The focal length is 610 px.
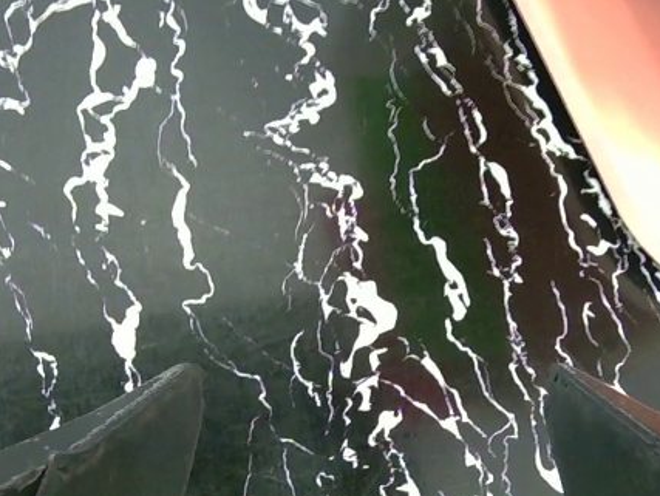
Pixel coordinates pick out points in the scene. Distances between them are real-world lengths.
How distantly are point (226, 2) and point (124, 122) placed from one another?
0.376 feet

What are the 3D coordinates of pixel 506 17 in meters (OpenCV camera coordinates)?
(0.132, -0.171, 0.457)

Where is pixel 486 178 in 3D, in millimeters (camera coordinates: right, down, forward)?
(100, -44, 386)

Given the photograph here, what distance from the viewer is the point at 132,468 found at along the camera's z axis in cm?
10.9

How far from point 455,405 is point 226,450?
120 millimetres

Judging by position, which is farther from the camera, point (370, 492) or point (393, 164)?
point (393, 164)

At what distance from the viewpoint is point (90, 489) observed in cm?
9.4

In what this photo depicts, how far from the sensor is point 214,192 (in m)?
0.346

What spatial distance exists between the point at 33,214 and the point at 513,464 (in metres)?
0.281

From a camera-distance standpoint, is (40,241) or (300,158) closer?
(40,241)

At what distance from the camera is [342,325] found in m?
0.323

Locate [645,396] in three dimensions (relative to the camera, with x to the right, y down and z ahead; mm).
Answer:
(185, 87, 335)

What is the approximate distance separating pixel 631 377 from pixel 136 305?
11.02 inches

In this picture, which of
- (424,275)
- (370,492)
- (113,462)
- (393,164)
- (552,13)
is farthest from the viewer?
(552,13)

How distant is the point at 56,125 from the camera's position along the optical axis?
0.348 meters

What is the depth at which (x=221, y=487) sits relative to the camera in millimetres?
277

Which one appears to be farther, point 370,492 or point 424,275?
point 424,275

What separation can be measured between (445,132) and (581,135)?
93 millimetres

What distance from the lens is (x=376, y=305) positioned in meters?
0.332

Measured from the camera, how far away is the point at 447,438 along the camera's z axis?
30.4cm

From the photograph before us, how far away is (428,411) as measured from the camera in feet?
1.015

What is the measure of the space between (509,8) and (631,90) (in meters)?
0.116

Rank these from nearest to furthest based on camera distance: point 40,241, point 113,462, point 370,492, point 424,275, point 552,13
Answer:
point 113,462, point 370,492, point 40,241, point 424,275, point 552,13
